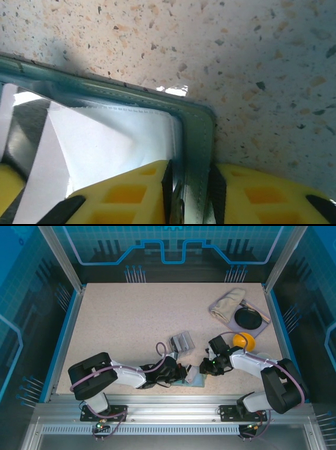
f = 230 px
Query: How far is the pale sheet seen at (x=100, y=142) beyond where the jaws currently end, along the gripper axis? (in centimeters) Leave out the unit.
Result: 1.2
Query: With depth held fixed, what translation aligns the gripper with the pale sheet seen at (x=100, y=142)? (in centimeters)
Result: left 4.1; up 0.4
